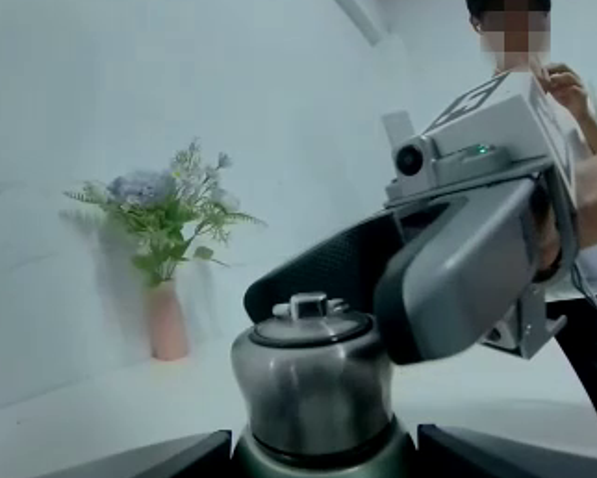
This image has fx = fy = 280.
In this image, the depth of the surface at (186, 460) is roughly 7 cm.
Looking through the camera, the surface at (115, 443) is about 20 cm away.
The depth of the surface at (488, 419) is 19 cm.
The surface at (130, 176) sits 35 cm from the camera.
